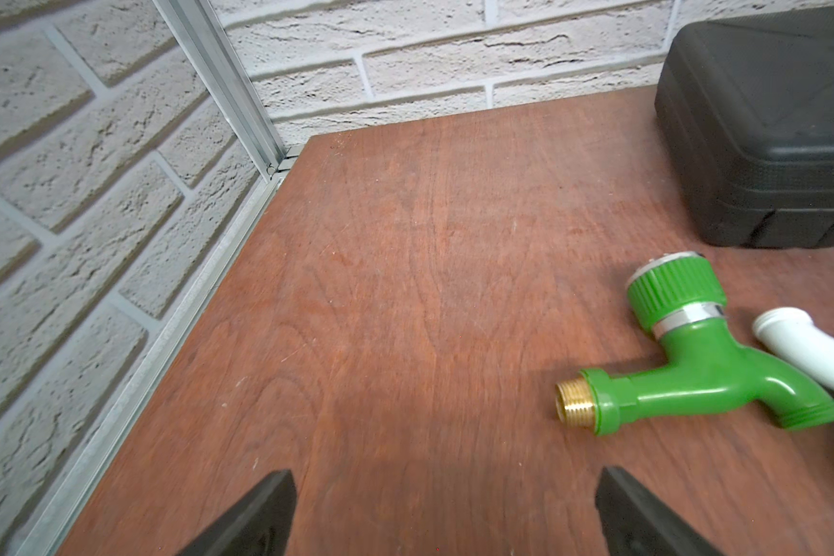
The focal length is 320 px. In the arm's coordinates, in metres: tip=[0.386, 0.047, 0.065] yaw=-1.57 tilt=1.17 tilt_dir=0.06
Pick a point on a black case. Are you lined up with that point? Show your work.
Black case: pixel (792, 123)
Going straight down, the gripper lands at: (473, 511)
Offset right in the image ≈ 0.182 m
Offset up in the image ≈ 0.149 m
Image right, in the arm's axes = (cos(yaw), sin(yaw)) = (cos(-1.57), sin(-1.57)) = (0.001, -1.000)
Image up, in the arm's axes = (-sin(yaw), cos(yaw)) = (1.000, 0.001)
Move = offset right · image right + offset up · image up = 0.182 · (0.001, -1.000) + 0.149 · (1.000, 0.001) = (0.149, -0.182) m
Goal = tip + move = (0.386, 0.047) + (0.149, -0.182) = (0.535, -0.135) m
Distance to move = √(0.149² + (-0.182)²) = 0.235 m
Lined up (within 0.02 m)? 0.235 ≥ 0.02, so no
